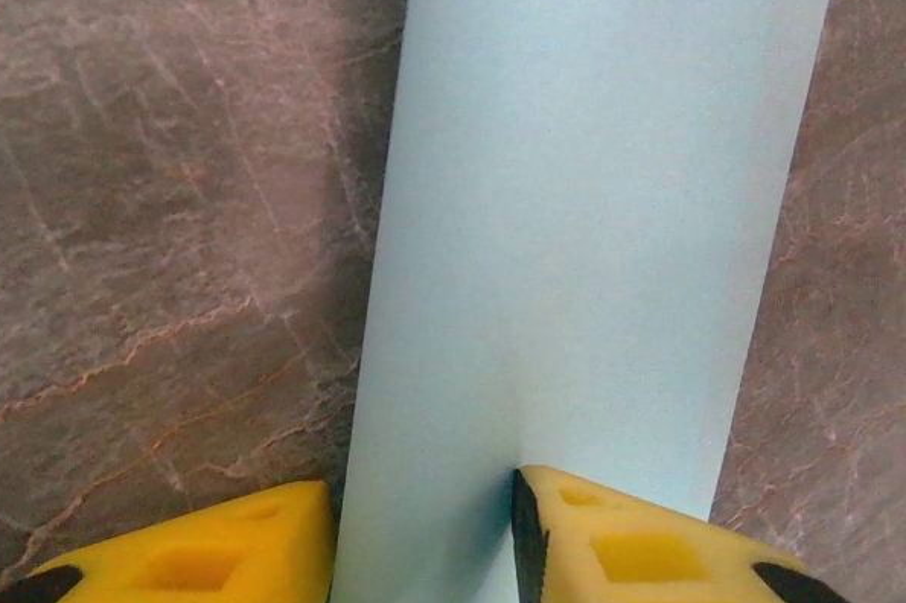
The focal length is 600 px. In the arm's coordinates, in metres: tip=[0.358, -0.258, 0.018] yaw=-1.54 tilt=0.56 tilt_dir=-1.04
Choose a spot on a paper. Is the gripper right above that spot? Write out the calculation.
Paper: pixel (586, 200)
Where the gripper would land: (418, 497)
Gap right in the picture ≈ 0.034 m
Gap up in the picture ≈ 0.045 m
Picture right, in the arm's axes = (cos(yaw), sin(yaw)) = (cos(-1.54), sin(-1.54)) = (0.031, -1.000)
Picture up, in the arm's axes = (-sin(yaw), cos(yaw)) = (1.000, 0.031)
Move = gap right · picture right + gap up · picture up = 0.034 · (0.031, -1.000) + 0.045 · (1.000, 0.031) = (0.046, -0.033) m
Target = tip + move = (0.358, -0.258) + (0.046, -0.033) = (0.404, -0.291) m
Length of the move = √(0.046² + (-0.033)²) = 0.057 m
Lined up (within 0.02 m)? 0.057 ≥ 0.02, so no
